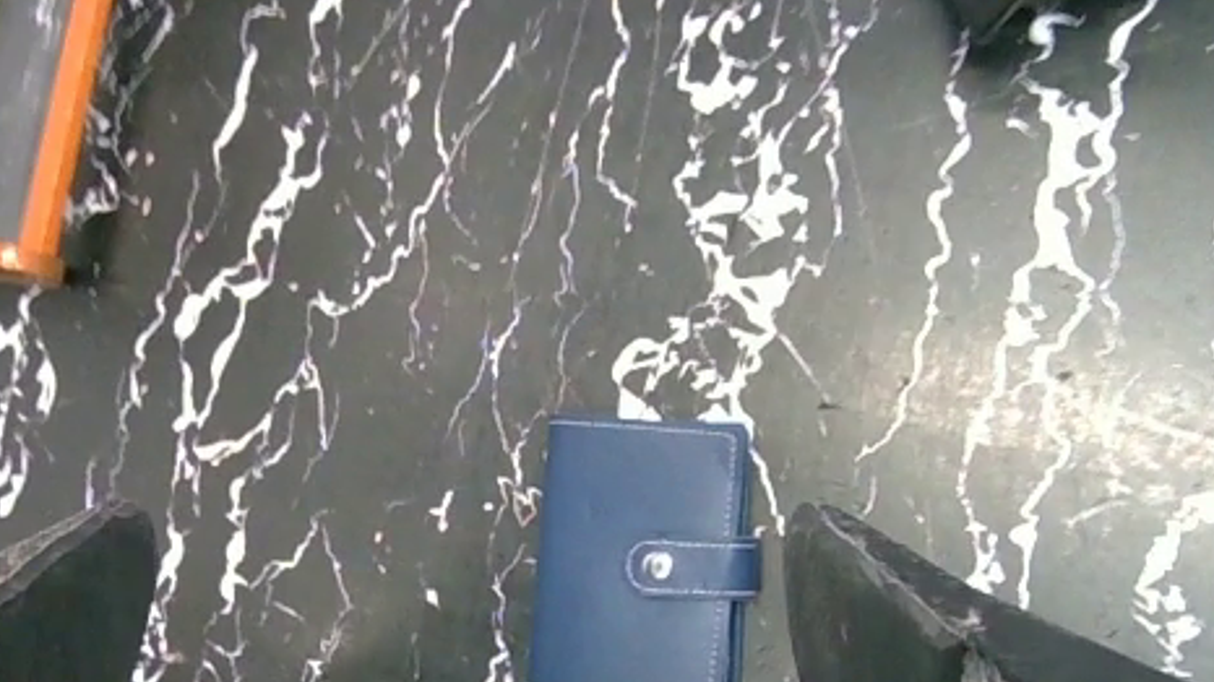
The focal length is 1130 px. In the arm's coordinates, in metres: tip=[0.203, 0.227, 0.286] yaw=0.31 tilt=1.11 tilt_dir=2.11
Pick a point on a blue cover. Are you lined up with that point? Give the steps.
Blue cover: pixel (652, 566)
Spot straight below the gripper: (813, 577)
Error right in the picture ~ -0.051 m
Error up in the picture ~ 0.004 m
Picture right, in the arm's axes = (cos(yaw), sin(yaw)) = (cos(0.31), sin(0.31)) = (0.952, 0.305)
Picture up, in the arm's axes = (-sin(yaw), cos(yaw)) = (-0.305, 0.952)
Move = error right * picture right + error up * picture up = -0.051 * (0.952, 0.305) + 0.004 * (-0.305, 0.952) = (-0.050, -0.012) m
Target = tip + move = (0.203, 0.227) + (-0.050, -0.012) = (0.153, 0.215) m
Length of the move = sqrt((-0.050)**2 + (-0.012)**2) = 0.051 m
Lined up (within 0.02 m)? 0.051 >= 0.02, so no
